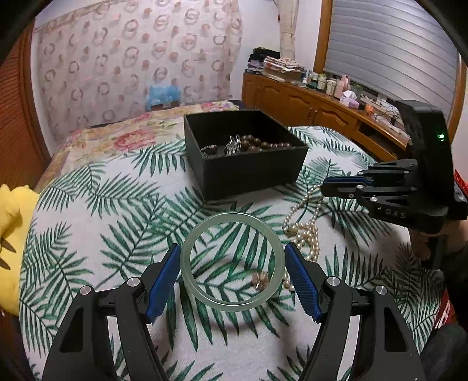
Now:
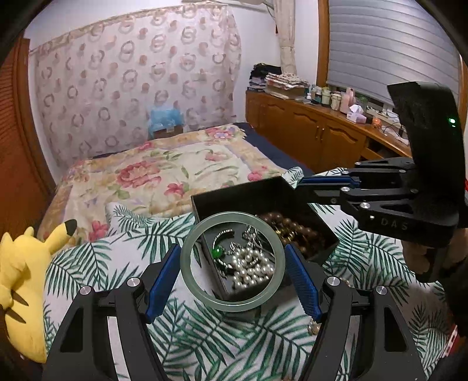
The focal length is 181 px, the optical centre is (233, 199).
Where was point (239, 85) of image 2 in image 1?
[237, 67]
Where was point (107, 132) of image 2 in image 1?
[105, 106]
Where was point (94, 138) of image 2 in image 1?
[92, 112]
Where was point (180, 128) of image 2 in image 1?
[176, 104]
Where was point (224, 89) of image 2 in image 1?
[222, 69]
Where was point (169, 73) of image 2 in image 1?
[170, 52]
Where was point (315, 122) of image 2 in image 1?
[308, 104]
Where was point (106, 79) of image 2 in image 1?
[107, 55]
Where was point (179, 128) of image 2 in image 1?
[176, 103]
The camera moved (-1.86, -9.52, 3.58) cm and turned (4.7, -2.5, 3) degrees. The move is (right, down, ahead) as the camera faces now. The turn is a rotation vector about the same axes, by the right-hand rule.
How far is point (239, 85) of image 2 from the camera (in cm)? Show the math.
In image 1: (237, 67)
Lens distortion: too large to triangulate
Depth by eye ≈ 184.6 cm
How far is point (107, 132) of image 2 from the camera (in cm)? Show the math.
In image 1: (105, 106)
Lens distortion: too large to triangulate
Depth by eye ≈ 144.3 cm
